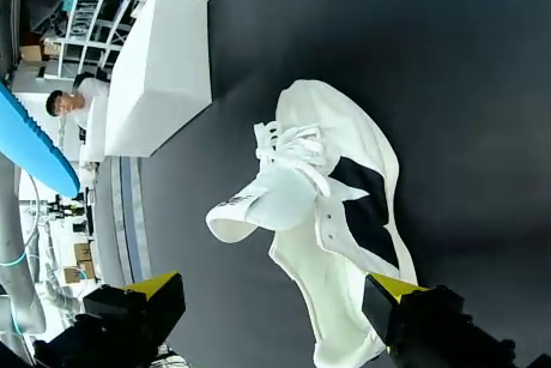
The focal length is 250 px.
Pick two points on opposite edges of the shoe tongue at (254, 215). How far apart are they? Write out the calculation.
Actual span ~ 7.6 cm
Endpoints: (223, 241), (304, 177)
Span in the image = sqrt((304 - 223)**2 + (241 - 177)**2) = 103 px
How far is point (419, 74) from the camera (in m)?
0.211
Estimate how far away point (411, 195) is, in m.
0.225
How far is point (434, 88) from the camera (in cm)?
20.2
